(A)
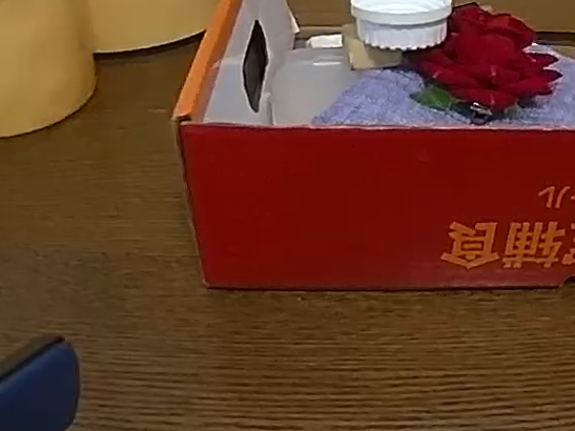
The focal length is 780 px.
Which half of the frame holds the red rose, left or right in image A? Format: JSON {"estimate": "right"}
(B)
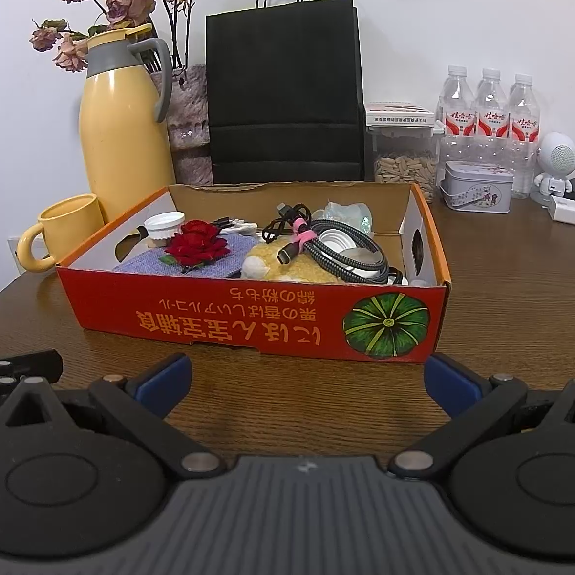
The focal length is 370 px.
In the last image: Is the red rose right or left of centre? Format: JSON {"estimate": "left"}
